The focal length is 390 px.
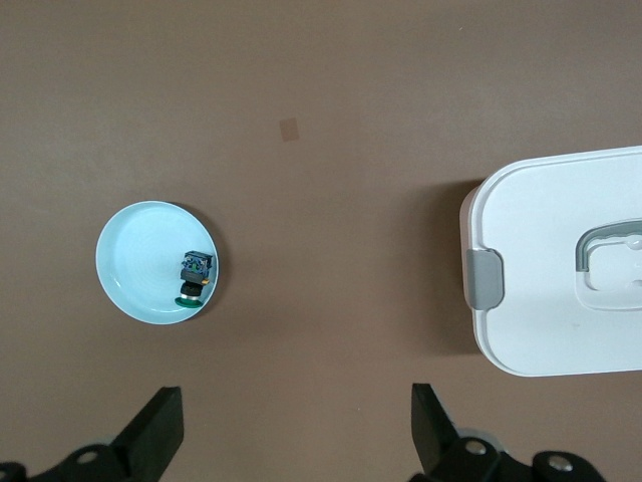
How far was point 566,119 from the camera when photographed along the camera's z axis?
20.67 inches

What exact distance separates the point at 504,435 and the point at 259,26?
703mm

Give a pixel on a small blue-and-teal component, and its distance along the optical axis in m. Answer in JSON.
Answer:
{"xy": [192, 276], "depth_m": 0.556}

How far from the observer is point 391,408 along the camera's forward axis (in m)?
0.603

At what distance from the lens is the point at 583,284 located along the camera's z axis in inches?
16.02

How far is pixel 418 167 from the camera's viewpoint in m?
0.546

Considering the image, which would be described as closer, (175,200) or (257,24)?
(257,24)

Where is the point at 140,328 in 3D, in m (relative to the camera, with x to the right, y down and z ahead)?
(-0.289, 0.131, 0.609)

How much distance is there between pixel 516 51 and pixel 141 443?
1.966 ft

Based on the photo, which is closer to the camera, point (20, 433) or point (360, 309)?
point (360, 309)

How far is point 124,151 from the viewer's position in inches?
22.38

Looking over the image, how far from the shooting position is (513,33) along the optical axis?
0.513 m

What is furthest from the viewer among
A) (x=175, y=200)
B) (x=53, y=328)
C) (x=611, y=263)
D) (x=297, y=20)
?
(x=53, y=328)

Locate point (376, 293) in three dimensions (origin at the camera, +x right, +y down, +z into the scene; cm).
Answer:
(7.8, 7.2, 57.7)

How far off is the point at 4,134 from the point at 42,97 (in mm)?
83

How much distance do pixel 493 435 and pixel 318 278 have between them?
0.365 metres

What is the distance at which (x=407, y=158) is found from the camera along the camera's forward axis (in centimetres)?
54.5

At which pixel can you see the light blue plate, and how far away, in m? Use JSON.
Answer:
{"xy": [135, 261], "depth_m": 0.591}

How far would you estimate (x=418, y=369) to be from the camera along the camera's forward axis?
591mm

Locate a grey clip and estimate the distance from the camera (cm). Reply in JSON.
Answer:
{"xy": [486, 276], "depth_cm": 40.9}
